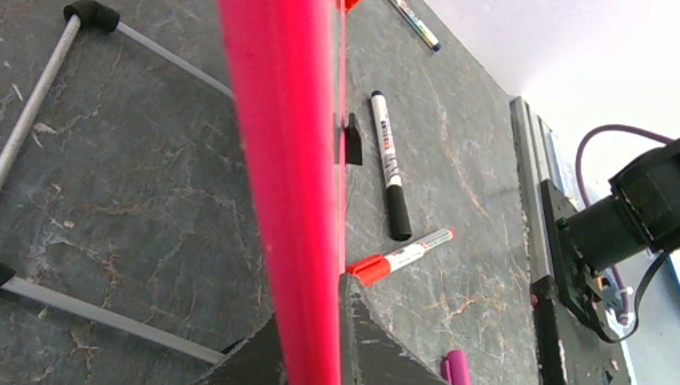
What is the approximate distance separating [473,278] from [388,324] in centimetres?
12.6

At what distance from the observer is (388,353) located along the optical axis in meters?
0.092

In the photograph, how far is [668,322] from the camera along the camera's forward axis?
742 millimetres

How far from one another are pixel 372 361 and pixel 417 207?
0.330m

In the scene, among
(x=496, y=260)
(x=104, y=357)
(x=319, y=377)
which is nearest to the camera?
(x=319, y=377)

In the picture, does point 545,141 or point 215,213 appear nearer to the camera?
point 215,213

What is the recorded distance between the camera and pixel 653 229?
1.693ft

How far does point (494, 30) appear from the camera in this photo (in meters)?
0.781

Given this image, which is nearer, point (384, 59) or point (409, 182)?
point (409, 182)

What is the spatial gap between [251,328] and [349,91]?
0.238 meters

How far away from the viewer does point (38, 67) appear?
236 mm

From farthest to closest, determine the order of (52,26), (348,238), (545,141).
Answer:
(545,141) → (348,238) → (52,26)

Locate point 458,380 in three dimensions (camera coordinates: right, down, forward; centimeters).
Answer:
(6.7, 10.6, 32.5)

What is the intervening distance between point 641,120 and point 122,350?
83.0 cm

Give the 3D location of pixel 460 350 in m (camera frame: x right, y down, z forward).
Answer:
(0.070, 0.092, 0.333)

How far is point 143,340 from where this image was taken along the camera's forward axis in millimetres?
203

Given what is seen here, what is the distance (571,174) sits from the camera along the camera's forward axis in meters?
0.798

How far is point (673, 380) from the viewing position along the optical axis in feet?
2.053

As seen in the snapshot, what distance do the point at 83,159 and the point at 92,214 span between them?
25mm

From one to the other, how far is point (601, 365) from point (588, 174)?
0.450 meters

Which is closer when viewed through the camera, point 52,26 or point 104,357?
point 104,357

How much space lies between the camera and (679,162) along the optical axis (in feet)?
1.678

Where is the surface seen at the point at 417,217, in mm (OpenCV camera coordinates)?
(54, 17, 405)
